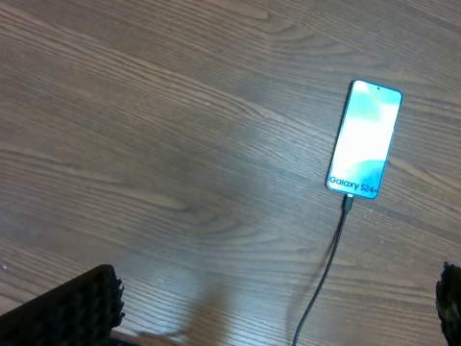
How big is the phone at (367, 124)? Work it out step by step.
Actual size ≈ 15.4 cm
Edge pixels: (350, 193), (378, 85)
Size in the image = √((378 − 350)² + (193 − 85)²) = 112 px
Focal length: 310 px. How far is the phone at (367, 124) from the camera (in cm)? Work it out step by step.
Distance from the camera = focal length × actual size / size in the image = 310 × 15.4 / 112 = 42.6 cm
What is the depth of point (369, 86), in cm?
43.1
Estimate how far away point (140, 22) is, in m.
0.408
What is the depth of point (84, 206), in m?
0.410
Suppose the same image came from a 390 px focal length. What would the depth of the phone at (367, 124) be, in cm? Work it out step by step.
Distance from the camera = focal length × actual size / size in the image = 390 × 15.4 / 112 = 53.6 cm
